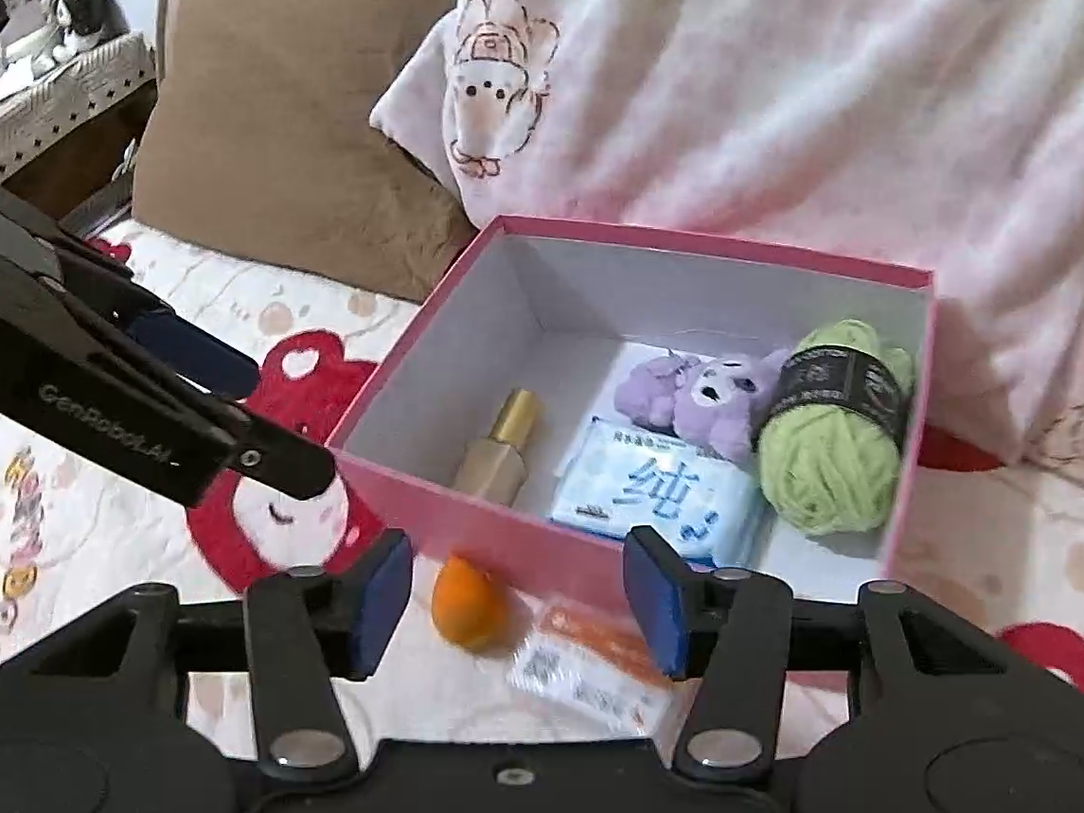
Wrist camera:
1. Is the orange teardrop makeup sponge narrow enough for the jaws at an opening of 26 mm?
a) Yes
b) No
b)
2. The plush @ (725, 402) stays where it is. Does the pink box @ (552, 309) need to be moved left or right to reach it?
a) right
b) left
a)
3. To drag the pink box @ (552, 309) across to the orange teardrop makeup sponge, does it go up or down in the image?
a) up
b) down
b)
4. On the screen, to get to the orange teardrop makeup sponge, which vertical direction does the plush need to take?
a) up
b) down
b)
5. Direction check: does moving the orange teardrop makeup sponge to the plush mean going left or right in the image?
a) right
b) left
a)
